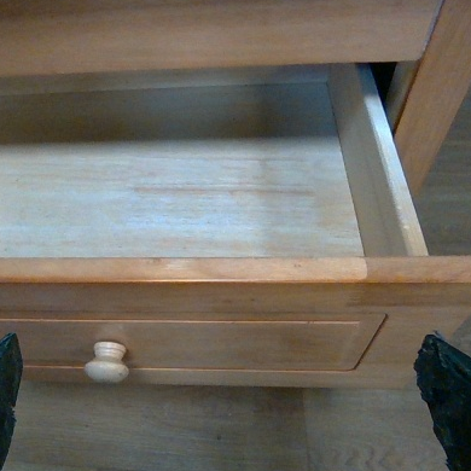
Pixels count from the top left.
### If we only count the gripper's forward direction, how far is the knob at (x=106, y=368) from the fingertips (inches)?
approx. 4.6 inches

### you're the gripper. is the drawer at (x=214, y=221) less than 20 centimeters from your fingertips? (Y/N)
N

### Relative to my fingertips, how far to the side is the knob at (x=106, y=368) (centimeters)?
left by 4.3 centimeters

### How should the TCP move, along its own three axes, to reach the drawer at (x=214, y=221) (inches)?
right by 1.0 inches, down by 4.0 inches, forward by 9.7 inches

